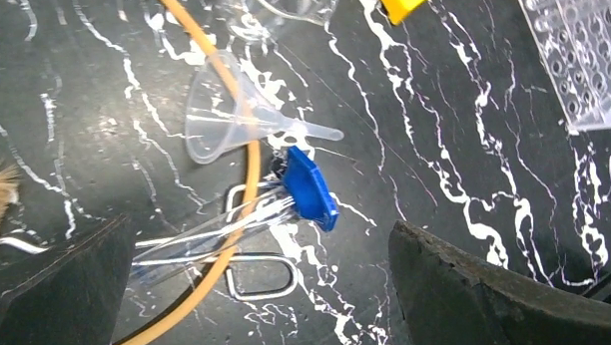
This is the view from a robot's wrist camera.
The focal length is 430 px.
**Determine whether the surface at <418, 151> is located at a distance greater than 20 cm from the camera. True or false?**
true

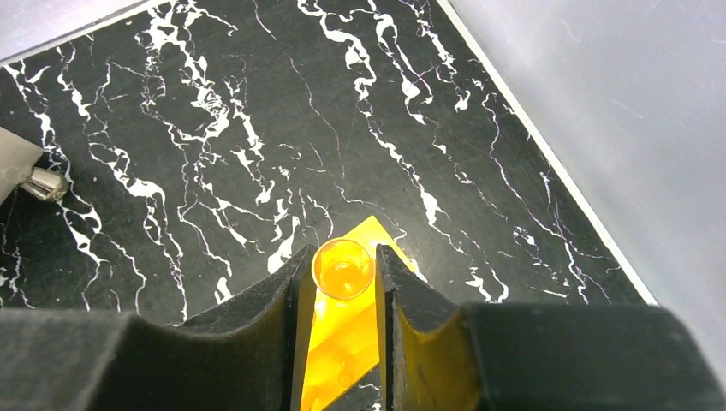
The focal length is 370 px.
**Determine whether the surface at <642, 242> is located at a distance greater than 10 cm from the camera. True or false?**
true

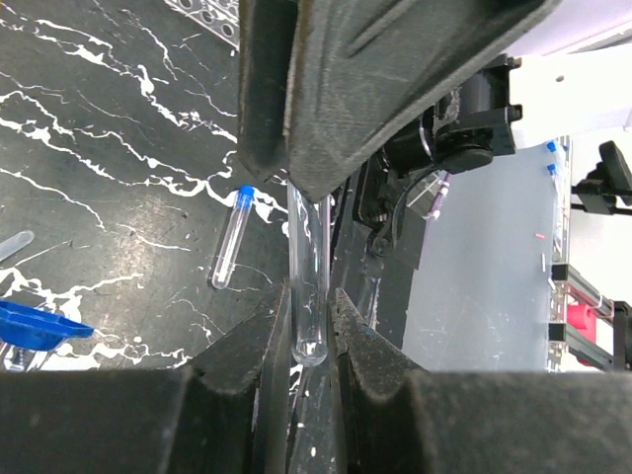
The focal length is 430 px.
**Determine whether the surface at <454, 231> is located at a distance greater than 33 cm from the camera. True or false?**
true

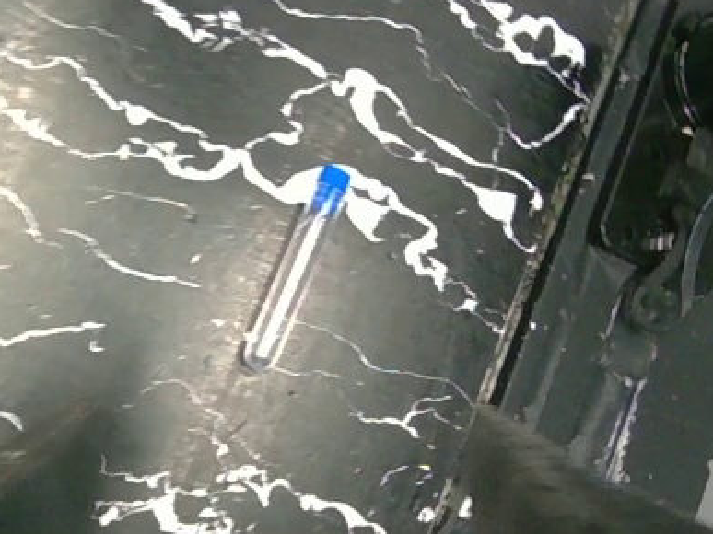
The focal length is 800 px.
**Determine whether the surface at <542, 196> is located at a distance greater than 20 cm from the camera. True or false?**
true

